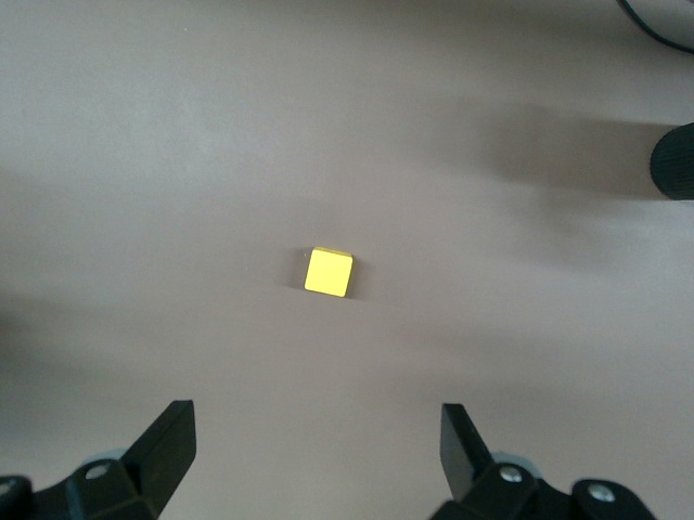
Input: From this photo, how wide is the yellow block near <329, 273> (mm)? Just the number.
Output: 50
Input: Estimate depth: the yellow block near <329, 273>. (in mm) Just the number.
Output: 513
